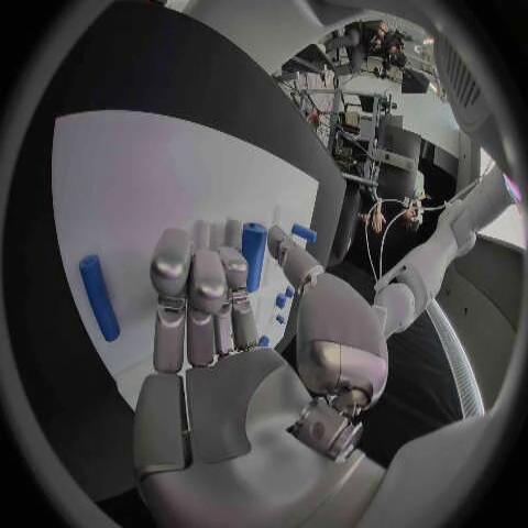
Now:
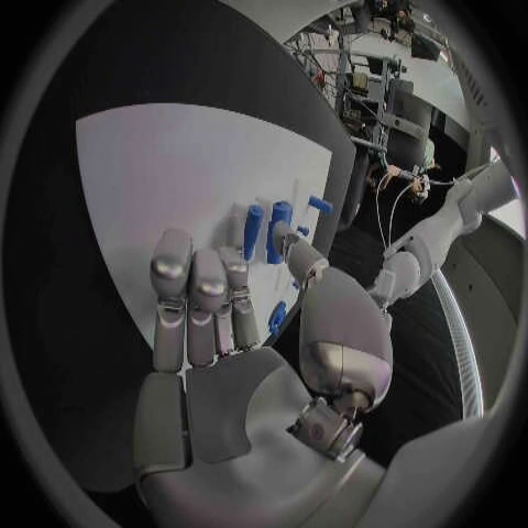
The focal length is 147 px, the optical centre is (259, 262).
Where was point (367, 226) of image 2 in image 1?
[359, 262]
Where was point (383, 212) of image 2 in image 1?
[373, 248]
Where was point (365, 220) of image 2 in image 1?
[356, 257]
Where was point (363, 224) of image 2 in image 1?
[354, 261]
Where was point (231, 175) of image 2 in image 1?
[200, 190]
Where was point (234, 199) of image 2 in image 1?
[204, 217]
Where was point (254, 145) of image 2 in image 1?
[228, 162]
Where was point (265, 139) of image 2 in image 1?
[242, 157]
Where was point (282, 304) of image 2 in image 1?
[265, 339]
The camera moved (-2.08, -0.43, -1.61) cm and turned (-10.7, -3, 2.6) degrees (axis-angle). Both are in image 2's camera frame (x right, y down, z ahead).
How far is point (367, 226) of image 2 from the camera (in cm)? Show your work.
Match in image 1: (359, 262)
Lens distortion: too large to triangulate
Depth by eye ≈ 272.0 cm
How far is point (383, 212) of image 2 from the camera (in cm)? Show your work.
Match in image 1: (373, 248)
Lens distortion: too large to triangulate
Depth by eye ≈ 235.3 cm
